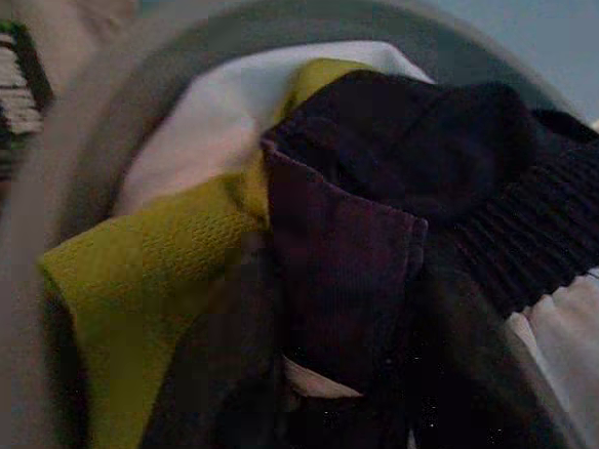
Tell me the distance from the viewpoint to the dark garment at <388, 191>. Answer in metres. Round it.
0.10m.
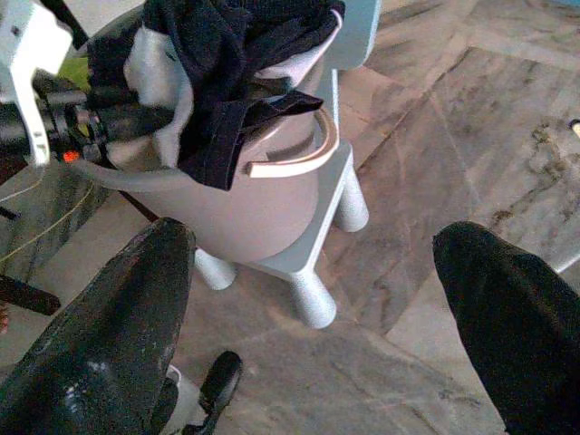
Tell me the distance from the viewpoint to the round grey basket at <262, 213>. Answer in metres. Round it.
0.47m.
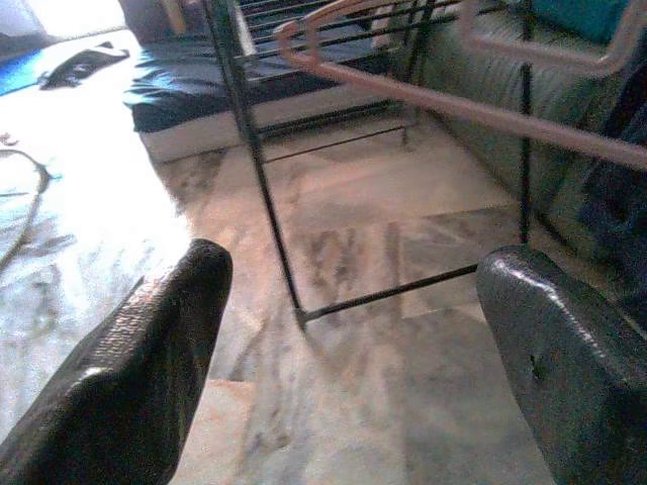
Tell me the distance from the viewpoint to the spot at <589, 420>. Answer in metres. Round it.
0.06m.
